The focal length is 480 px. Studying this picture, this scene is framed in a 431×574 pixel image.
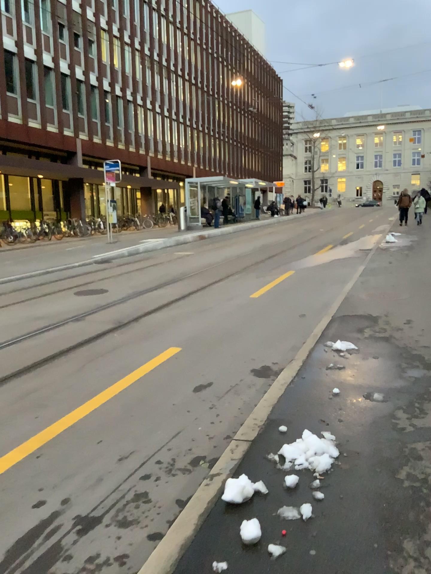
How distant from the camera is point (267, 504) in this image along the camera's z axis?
240cm

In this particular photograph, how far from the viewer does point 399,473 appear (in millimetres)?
2594

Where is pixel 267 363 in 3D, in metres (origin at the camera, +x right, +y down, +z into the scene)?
(0.52, 0.83, 4.78)

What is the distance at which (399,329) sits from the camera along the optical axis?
16.3ft

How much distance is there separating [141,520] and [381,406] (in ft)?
6.10

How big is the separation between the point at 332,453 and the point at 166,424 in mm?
1307

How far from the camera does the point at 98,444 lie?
332 cm

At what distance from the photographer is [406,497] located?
7.84 feet

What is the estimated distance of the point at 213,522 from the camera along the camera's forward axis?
91.3 inches

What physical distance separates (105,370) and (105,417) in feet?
3.70

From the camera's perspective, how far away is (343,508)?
234 cm

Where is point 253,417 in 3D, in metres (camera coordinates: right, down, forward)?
(0.29, 1.00, 3.50)

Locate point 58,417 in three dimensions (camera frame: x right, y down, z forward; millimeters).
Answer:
(-1234, 1078, 3779)

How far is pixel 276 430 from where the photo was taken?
320cm

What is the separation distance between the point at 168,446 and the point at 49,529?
956 mm

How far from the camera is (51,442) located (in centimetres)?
337
